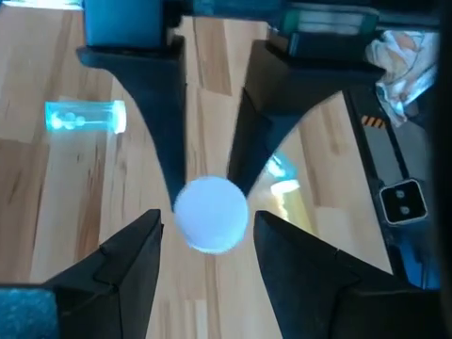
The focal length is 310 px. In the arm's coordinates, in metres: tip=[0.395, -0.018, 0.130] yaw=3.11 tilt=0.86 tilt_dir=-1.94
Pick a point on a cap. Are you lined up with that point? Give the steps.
Cap: pixel (210, 215)
Going straight down, the gripper lands at: (213, 225)
Offset right in the picture: about -0.006 m
Offset up in the picture: about 0.001 m
Picture right, in the arm's axes = (cos(yaw), sin(yaw)) = (cos(3.11), sin(3.11)) = (-1.000, 0.032)
Picture up, in the arm's axes = (-sin(yaw), cos(yaw)) = (-0.032, -1.000)
Move = offset right * picture right + offset up * picture up = -0.006 * (-1.000, 0.032) + 0.001 * (-0.032, -1.000) = (0.006, -0.001) m
Goal = tip + move = (0.395, -0.018) + (0.006, -0.001) = (0.401, -0.019) m
Distance to move = sqrt(0.006^2 + (-0.001)^2) = 0.006 m
Lined up (within 0.02 m)? 0.006 < 0.02, so yes
